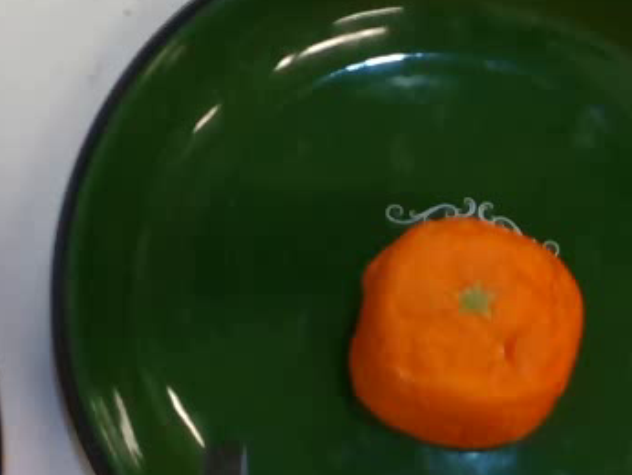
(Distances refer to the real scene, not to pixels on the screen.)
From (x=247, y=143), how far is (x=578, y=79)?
0.107 meters

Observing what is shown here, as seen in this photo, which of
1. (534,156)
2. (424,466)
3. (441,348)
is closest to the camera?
(441,348)

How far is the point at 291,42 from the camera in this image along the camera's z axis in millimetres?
356

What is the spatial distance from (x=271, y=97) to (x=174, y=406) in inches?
4.09

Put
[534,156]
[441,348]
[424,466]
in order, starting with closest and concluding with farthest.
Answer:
[441,348] → [424,466] → [534,156]

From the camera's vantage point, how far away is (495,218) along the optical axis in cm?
34.7

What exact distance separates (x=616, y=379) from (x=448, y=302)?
0.073m

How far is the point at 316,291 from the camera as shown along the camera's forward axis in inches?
13.26

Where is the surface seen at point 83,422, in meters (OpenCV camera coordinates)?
(-0.064, 0.051, 0.299)

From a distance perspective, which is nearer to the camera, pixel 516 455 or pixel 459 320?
pixel 459 320

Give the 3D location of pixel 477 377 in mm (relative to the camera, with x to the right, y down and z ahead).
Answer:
(42, 36, 285)

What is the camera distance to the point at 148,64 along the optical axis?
33.1 centimetres

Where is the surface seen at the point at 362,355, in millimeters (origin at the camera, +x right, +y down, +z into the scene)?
(13, 33, 309)

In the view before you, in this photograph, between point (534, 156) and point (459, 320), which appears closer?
point (459, 320)

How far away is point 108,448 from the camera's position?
0.296 metres

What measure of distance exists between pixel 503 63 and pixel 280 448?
0.143m

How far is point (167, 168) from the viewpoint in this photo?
1.121 ft

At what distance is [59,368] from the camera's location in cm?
30.5

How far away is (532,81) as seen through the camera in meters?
0.360

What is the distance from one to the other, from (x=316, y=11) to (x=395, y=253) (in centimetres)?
9.5

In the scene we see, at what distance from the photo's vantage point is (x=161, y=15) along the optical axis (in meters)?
0.370

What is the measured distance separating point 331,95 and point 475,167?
51 mm
